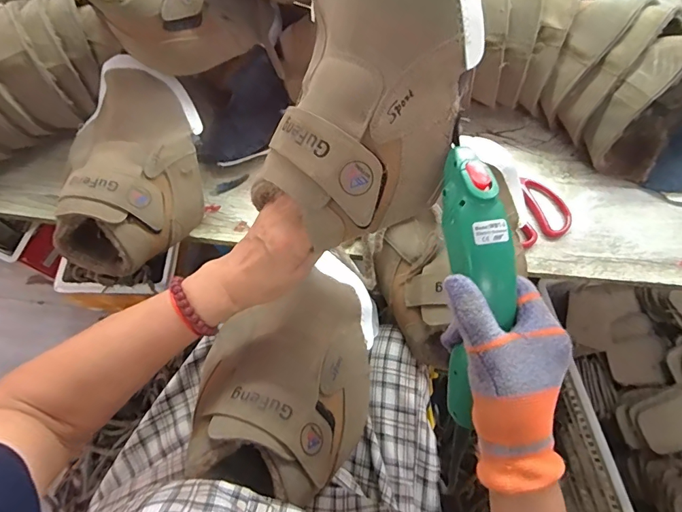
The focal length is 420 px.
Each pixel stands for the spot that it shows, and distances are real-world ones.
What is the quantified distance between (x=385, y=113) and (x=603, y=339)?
0.827 meters

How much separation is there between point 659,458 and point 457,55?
914mm

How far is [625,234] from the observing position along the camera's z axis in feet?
1.887

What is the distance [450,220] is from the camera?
0.992 feet

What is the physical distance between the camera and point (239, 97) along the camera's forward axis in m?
0.614

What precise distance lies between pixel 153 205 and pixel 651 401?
0.971 meters

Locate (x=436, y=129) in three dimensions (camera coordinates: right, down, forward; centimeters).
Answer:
(7.0, -9.3, 31.1)

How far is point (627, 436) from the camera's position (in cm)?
85.3

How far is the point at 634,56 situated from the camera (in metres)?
0.529

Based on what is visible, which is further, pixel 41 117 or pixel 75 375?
pixel 41 117

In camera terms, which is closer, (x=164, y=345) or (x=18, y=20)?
(x=164, y=345)

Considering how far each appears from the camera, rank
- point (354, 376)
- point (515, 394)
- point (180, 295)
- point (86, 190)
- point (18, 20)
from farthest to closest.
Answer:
point (18, 20) → point (86, 190) → point (354, 376) → point (180, 295) → point (515, 394)

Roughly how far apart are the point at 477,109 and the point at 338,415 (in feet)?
1.666

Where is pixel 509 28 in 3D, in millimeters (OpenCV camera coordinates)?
(222, -299, 552)

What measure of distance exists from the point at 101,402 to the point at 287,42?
0.507 meters

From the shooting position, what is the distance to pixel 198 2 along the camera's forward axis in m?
0.486

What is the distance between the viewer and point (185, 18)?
0.483m

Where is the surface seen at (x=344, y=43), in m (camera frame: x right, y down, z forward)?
(0.003, -0.163, 0.322)

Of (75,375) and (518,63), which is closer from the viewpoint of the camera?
(75,375)

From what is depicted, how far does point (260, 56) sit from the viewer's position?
58.3cm

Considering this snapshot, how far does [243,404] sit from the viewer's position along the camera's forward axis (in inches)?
14.52

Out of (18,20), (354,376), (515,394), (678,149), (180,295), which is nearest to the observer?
(515,394)

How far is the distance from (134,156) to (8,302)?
0.965m
